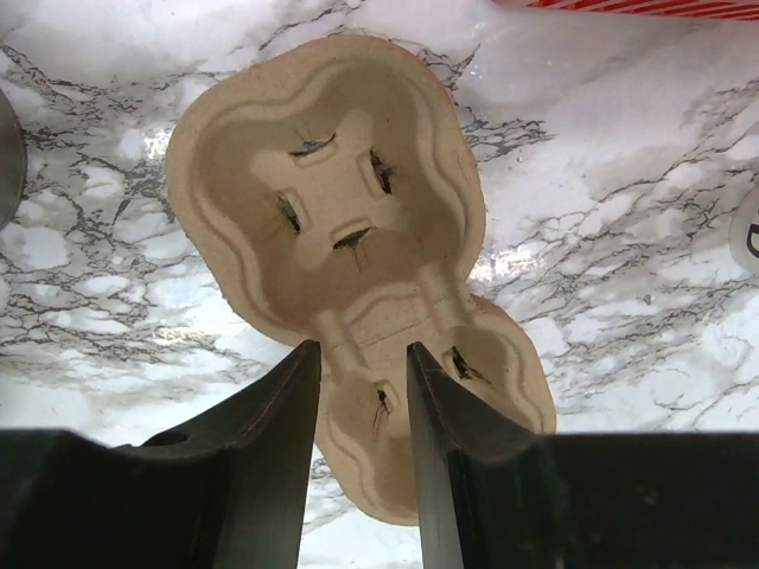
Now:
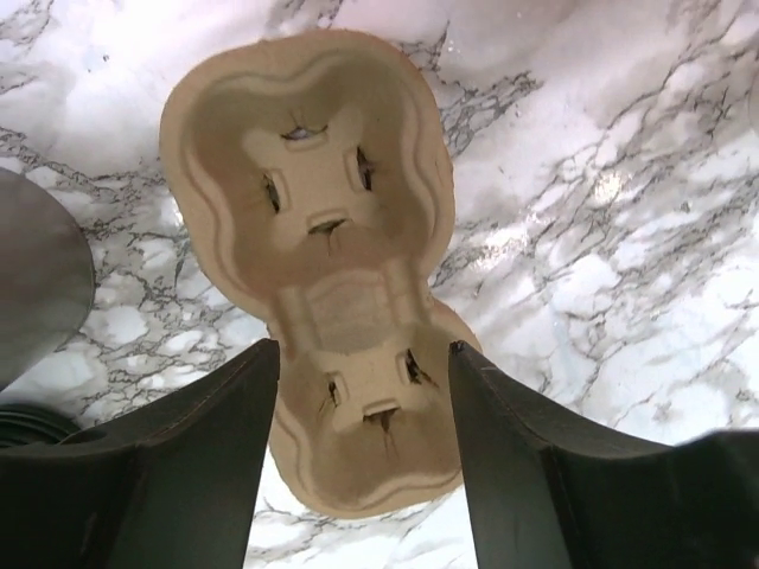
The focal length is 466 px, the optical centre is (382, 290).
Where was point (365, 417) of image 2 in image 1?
hidden
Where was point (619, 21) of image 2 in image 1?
[641, 102]
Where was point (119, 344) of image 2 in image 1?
[31, 267]
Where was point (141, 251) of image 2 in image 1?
[85, 176]
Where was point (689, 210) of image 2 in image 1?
[650, 303]
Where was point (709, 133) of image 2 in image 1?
[690, 236]
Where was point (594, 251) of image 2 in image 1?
[551, 316]
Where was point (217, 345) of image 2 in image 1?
[142, 299]
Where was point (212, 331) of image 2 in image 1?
[141, 283]
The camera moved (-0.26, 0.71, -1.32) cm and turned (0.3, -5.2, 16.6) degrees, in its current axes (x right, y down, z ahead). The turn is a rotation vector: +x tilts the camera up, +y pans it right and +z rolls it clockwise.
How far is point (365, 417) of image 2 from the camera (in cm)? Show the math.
In image 1: hidden, so can't triangulate
Depth by eye: about 26.2 cm
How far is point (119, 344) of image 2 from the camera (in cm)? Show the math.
In image 1: (31, 267)
Lens distortion: small
Corrected for the turn = (31, 267) rotated by (-0.3, 5.2, -16.6) degrees = (100, 360)
Shift in x = 100 - 119 = -19 px
Pixels from centre = 100 - 382 = -282 px
Depth = (focal length * move right - pixels from centre * move ahead) / shift = (466 * (-0.26) - (-282) * (-1.32)) / (-19) = (-121.16 - 372.24) / (-19) = -493.4 / (-19) = 26.0 cm
